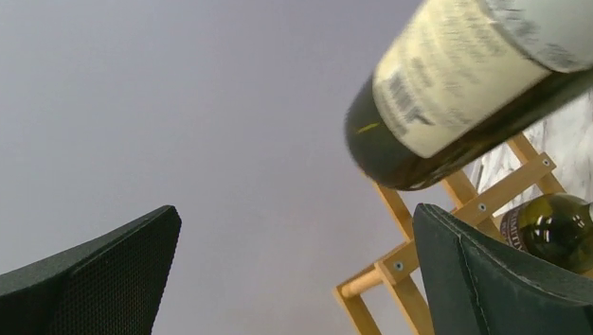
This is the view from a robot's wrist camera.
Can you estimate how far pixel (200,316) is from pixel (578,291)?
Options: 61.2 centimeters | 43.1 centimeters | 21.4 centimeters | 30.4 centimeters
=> 61.2 centimeters
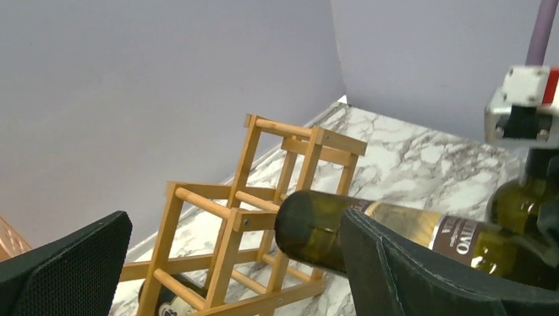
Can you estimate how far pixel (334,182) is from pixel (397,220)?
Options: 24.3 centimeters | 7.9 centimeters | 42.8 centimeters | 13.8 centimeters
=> 42.8 centimeters
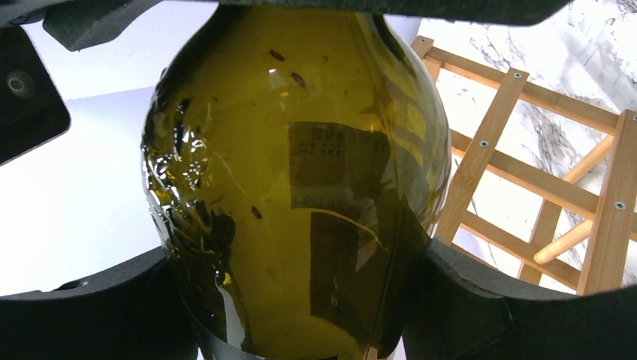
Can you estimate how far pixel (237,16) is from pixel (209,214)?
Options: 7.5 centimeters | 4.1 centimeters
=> 4.1 centimeters
